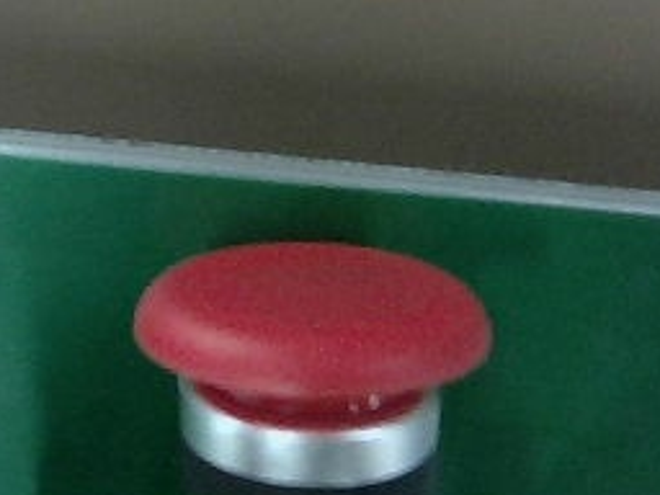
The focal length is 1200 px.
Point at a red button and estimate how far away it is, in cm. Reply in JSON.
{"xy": [284, 320], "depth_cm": 13.8}
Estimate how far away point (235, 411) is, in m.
0.142
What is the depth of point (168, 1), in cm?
22.2
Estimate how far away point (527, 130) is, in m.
0.223
